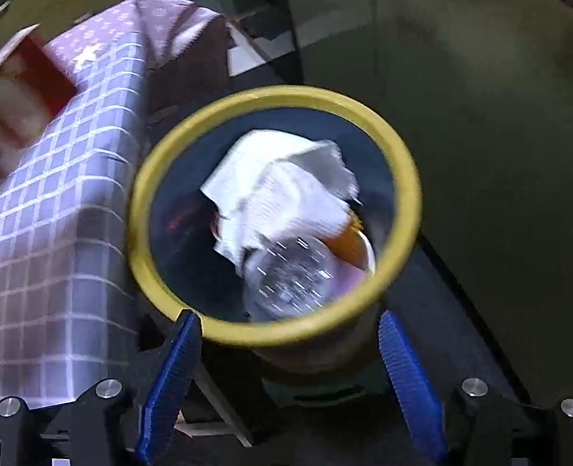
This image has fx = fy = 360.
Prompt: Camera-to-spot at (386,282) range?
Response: 222 millimetres.

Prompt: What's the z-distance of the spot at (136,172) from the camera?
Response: 301 millimetres.

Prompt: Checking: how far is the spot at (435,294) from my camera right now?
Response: 858 millimetres.

